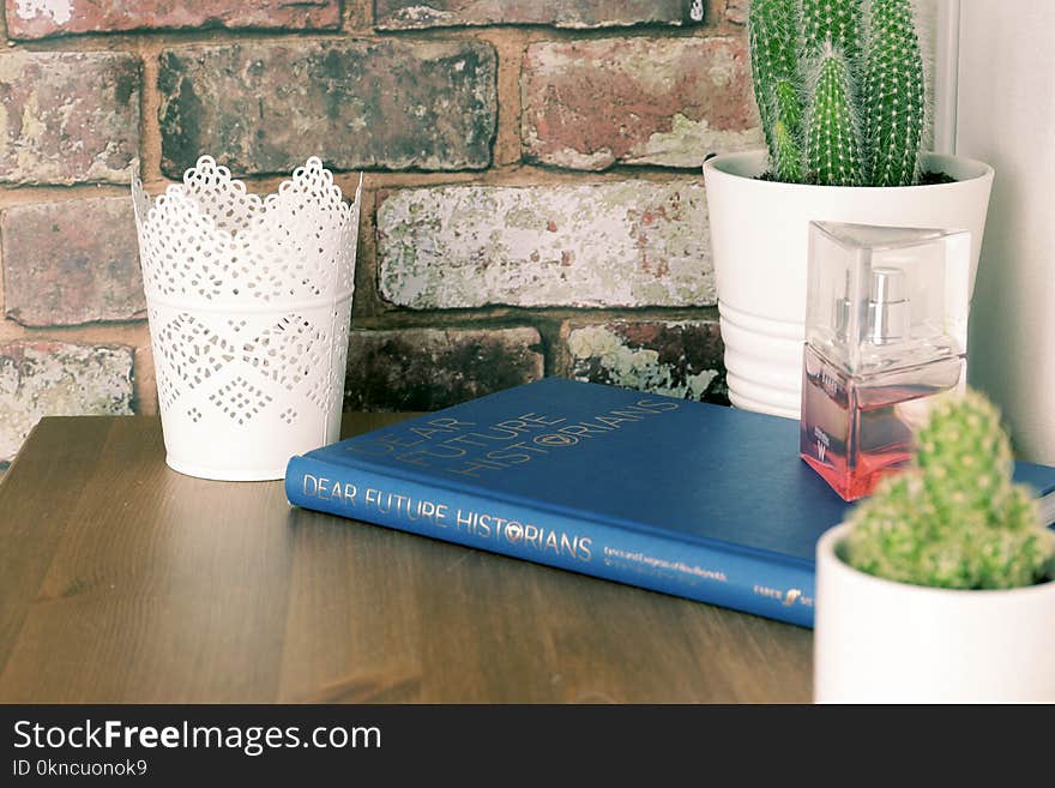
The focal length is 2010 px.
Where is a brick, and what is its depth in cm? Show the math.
Pixel: (547, 245)
Edge pixels: (379, 247), (707, 245)
Span in pixels = sqrt((707 - 379)^2 + (247 - 245)^2) = 328 px
Physical span: about 19.9 cm
Depth = focal length * physical span / span in pixels = 2010 * 19.9 / 328 = 121.9 cm
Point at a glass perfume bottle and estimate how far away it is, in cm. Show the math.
Pixel: (879, 344)
Edge pixels: (843, 498), (905, 229)
Span in pixels = sqrt((905 - 843)^2 + (498 - 229)^2) = 276 px
Physical span: about 12.7 cm
Depth = focal length * physical span / span in pixels = 2010 * 12.7 / 276 = 92.5 cm
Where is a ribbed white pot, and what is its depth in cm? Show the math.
Pixel: (783, 251)
Edge pixels: (721, 320), (960, 157)
Span in pixels = sqrt((960 - 721)^2 + (320 - 157)^2) = 289 px
Physical span: about 14.9 cm
Depth = focal length * physical span / span in pixels = 2010 * 14.9 / 289 = 103.6 cm
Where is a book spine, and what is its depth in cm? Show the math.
Pixel: (559, 540)
Edge pixels: (285, 479), (811, 597)
Span in pixels = sqrt((811 - 285)^2 + (597 - 479)^2) = 539 px
Physical span: about 24.3 cm
Depth = focal length * physical span / span in pixels = 2010 * 24.3 / 539 = 90.6 cm
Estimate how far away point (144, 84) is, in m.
1.181
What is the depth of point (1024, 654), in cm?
71.1
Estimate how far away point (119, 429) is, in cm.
115.6
